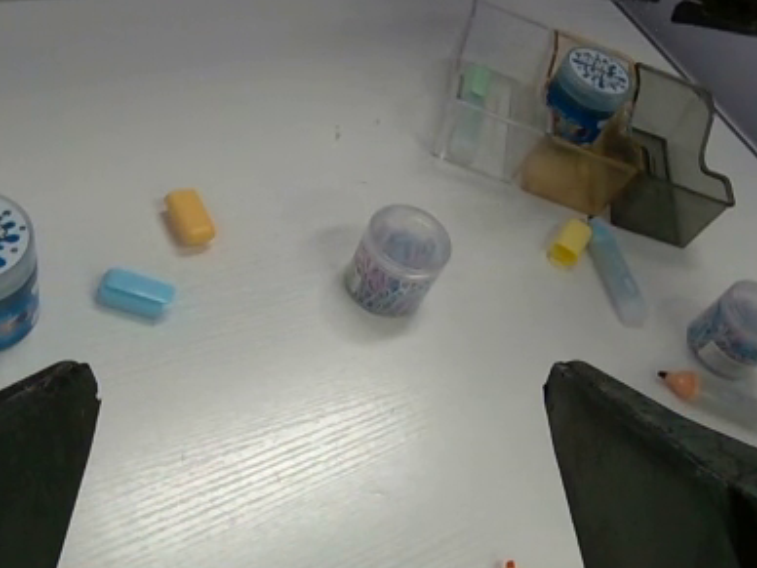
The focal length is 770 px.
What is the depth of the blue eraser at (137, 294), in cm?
44.6
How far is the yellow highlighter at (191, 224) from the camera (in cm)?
54.8
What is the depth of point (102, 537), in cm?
38.8
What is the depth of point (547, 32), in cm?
68.5
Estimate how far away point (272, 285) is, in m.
0.511
